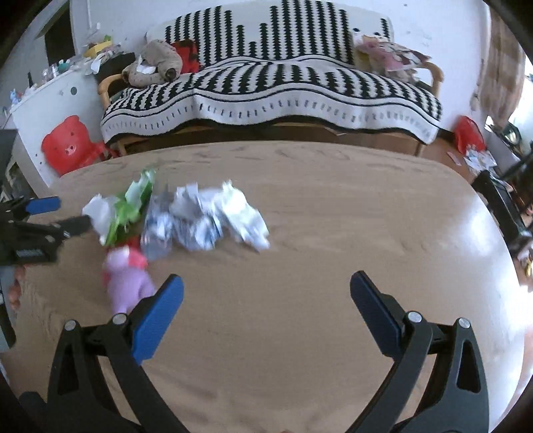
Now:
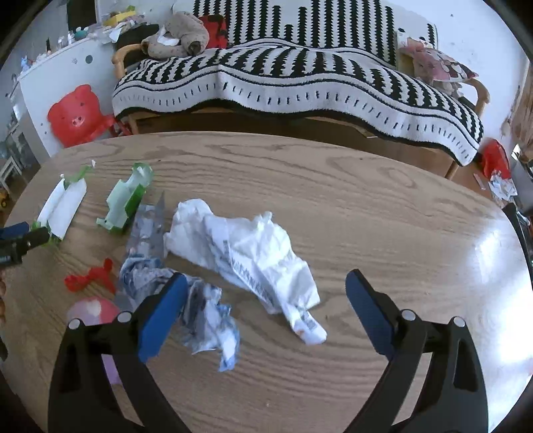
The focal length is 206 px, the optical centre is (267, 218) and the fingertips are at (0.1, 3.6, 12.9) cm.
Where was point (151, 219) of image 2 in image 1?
[159, 201]
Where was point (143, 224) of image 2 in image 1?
[153, 208]
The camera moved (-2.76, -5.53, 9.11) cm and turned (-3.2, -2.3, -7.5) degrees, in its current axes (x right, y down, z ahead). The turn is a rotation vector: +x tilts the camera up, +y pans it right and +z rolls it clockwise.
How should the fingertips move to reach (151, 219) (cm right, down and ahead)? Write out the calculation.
Match in image 1: (159, 201)
Lens distortion: too large to triangulate
Estimated depth ≈ 16.2 cm
Right of the camera ≈ -10.3 cm
Down from the camera ≈ 0.1 cm
From the fingertips = (right, down, depth) - fingertips = (-10.3, 0.1, 16.2) - (0.1, 3.6, 12.9) = (-10.4, -3.5, 3.3) cm
Is that point where the fingertips would close? no
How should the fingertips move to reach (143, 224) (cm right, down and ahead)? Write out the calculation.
Match in image 1: (153, 208)
Lens distortion: too large to triangulate
Estimated depth ≈ 15.5 cm
Right of the camera ≈ -10.8 cm
Down from the camera ≈ 0.5 cm
From the fingertips = (right, down, depth) - fingertips = (-10.8, 0.5, 15.5) - (0.1, 3.6, 12.9) = (-10.9, -3.1, 2.6) cm
Is that point where the fingertips would close? no
